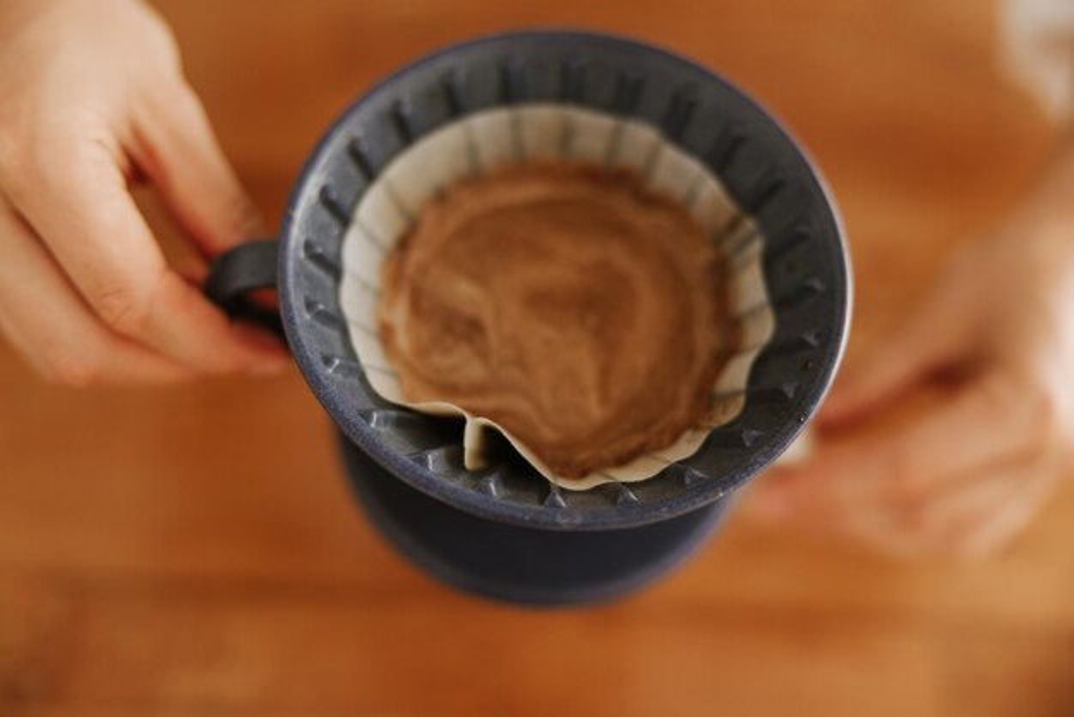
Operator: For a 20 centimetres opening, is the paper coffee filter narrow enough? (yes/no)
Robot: Yes.
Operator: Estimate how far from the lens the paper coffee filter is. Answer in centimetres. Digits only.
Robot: 34.6
